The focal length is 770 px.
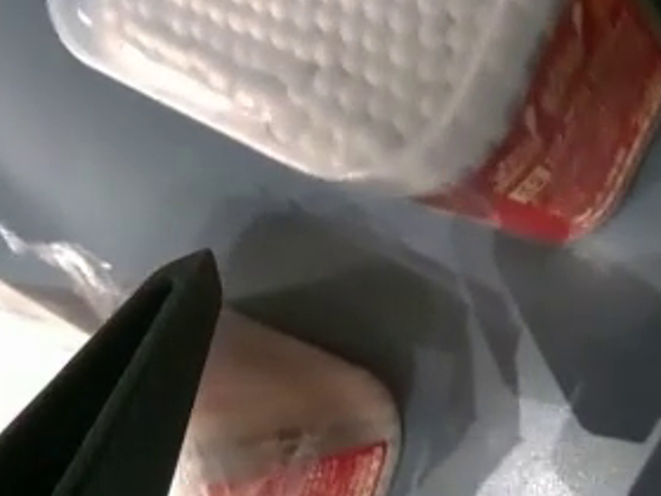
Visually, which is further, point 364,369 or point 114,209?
point 114,209

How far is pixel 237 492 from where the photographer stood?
13.5 cm

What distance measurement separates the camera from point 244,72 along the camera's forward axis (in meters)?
0.119

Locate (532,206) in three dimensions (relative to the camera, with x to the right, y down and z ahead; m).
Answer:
(0.037, -0.008, 0.139)

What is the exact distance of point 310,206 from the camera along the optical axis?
0.219 metres

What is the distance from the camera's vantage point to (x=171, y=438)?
0.368 ft

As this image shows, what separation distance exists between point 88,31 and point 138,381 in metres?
0.067

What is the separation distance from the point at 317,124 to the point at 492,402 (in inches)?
3.79

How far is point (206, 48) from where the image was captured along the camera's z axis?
0.124 meters

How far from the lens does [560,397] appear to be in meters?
0.171

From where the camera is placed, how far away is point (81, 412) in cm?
9.7

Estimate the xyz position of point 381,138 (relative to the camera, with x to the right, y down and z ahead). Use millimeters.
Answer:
(7, -15, 107)

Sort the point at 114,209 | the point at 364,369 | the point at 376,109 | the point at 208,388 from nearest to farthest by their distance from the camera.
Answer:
the point at 376,109
the point at 208,388
the point at 364,369
the point at 114,209

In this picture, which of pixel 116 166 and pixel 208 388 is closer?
pixel 208 388

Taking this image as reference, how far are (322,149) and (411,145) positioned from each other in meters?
0.014

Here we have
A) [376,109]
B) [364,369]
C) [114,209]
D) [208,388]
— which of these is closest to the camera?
[376,109]

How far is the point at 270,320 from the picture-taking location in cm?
22.3

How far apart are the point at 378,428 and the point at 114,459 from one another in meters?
0.099

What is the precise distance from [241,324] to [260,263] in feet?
0.093

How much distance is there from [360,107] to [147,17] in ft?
0.143

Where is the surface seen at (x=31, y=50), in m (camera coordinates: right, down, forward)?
(-0.103, -0.069, 0.299)

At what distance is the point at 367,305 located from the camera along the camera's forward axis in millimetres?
205

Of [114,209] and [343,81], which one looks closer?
[343,81]
